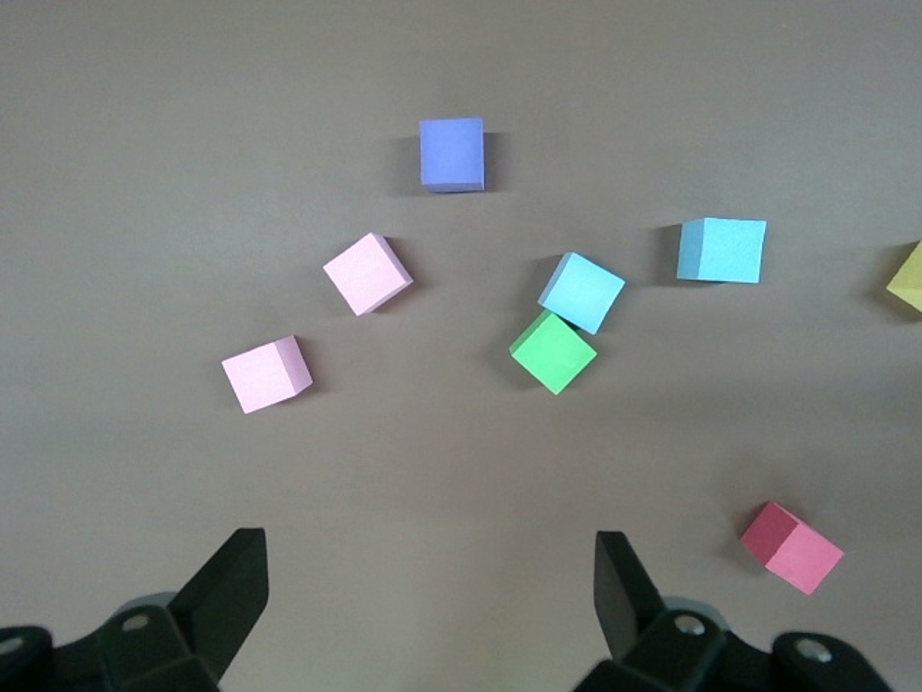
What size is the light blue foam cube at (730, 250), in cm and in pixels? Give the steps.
True size ≈ 7.6 cm
Endpoints: (680, 247), (760, 252)
Size in the image = √((760 - 680)² + (252 - 247)²) = 80 px
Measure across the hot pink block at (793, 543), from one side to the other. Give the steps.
True size ≈ 6.0 cm
Endpoints: (773, 571), (808, 524)
Size in the image = √((808 - 773)² + (571 - 524)²) = 59 px
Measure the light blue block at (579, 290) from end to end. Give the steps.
True size ≈ 6.5 cm
Endpoints: (552, 275), (609, 308)
Size in the image = √((609 - 552)² + (308 - 275)²) = 66 px
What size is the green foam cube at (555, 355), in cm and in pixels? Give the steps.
True size ≈ 6.8 cm
Endpoints: (527, 327), (575, 375)
Size in the image = √((575 - 527)² + (375 - 327)²) = 68 px
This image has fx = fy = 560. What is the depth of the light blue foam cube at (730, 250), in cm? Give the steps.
Depth = focal length × true size / size in the image = 560 × 7.6 / 80 = 53.2 cm
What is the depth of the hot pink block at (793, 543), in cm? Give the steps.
Depth = focal length × true size / size in the image = 560 × 6.0 / 59 = 56.9 cm
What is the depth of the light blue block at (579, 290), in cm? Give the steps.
Depth = focal length × true size / size in the image = 560 × 6.5 / 66 = 55.2 cm
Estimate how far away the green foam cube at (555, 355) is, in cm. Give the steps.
Depth = focal length × true size / size in the image = 560 × 6.8 / 68 = 56.0 cm
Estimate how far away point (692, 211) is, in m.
0.59
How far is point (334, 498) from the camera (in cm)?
65.8
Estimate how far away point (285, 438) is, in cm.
64.9
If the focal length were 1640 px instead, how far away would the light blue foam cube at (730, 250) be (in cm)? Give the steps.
Depth = focal length × true size / size in the image = 1640 × 7.6 / 80 = 155.8 cm
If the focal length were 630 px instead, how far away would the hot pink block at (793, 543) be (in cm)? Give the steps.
Depth = focal length × true size / size in the image = 630 × 6.0 / 59 = 64.1 cm
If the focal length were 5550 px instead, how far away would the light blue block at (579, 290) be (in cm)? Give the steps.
Depth = focal length × true size / size in the image = 5550 × 6.5 / 66 = 546.6 cm
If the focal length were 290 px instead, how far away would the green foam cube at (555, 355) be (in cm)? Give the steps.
Depth = focal length × true size / size in the image = 290 × 6.8 / 68 = 29.0 cm
